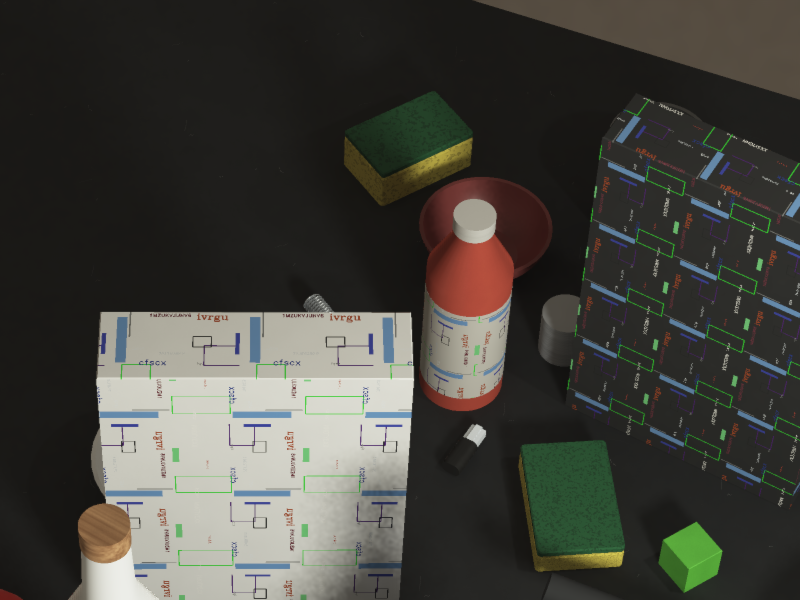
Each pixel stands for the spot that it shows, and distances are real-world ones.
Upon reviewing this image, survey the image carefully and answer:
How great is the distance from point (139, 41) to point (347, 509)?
622 millimetres

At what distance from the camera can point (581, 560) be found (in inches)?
73.34

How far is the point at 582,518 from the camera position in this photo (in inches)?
73.66

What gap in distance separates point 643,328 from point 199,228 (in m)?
0.395

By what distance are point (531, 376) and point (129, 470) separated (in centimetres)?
41.0

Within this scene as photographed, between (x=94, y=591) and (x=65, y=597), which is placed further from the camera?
(x=65, y=597)

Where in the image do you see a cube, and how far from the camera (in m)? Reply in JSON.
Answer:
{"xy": [690, 557], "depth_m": 1.847}

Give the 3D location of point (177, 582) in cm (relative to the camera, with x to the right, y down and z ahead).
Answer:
(-14.9, 19.0, 177.8)

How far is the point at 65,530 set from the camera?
6.162ft

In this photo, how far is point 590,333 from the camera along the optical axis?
6.217 feet

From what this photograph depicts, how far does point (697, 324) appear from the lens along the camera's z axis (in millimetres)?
1827

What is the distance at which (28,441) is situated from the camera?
1.928 m

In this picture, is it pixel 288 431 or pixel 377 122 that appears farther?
pixel 377 122

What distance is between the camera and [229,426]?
5.410ft

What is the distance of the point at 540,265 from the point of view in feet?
6.748

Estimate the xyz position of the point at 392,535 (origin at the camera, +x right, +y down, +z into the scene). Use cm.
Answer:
(-0.5, 15.5, 174.3)

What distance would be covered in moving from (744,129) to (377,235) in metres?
0.324
